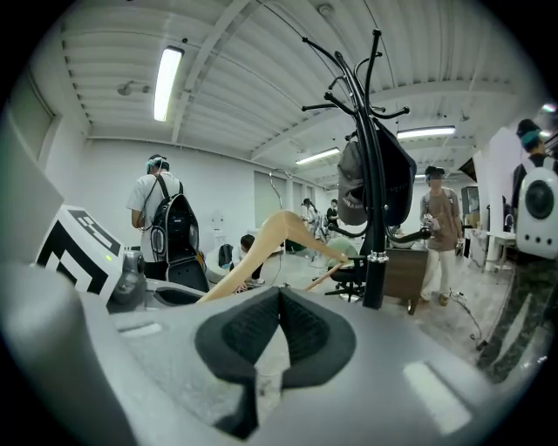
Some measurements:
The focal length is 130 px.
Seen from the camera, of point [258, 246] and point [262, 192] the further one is point [262, 192].
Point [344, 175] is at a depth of 0.4 m.
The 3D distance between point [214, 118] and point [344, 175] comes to 2.7 m.
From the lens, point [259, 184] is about 3.8 m away.
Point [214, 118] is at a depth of 1.9 m.
